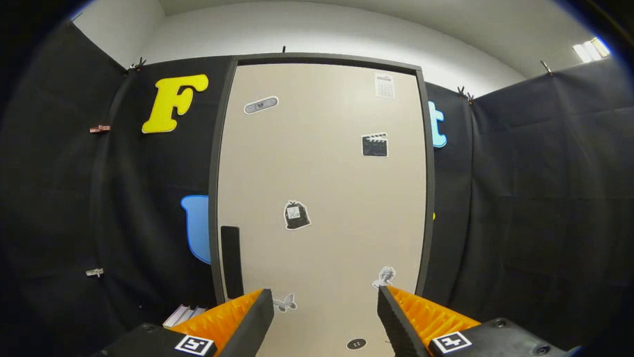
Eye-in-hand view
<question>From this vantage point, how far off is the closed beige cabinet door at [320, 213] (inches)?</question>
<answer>The depth is 14.0 inches.</answer>
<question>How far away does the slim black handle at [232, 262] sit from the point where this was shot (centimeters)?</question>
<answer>Close to 33.3 centimeters.</answer>
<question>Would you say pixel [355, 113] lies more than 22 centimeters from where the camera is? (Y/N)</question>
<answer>Y.</answer>
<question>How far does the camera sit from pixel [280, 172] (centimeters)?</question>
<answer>Around 36.2 centimeters.</answer>
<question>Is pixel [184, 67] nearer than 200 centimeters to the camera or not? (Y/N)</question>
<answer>Y.</answer>
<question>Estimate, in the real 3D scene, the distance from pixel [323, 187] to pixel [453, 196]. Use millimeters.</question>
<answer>Best guess: 861 millimeters.</answer>
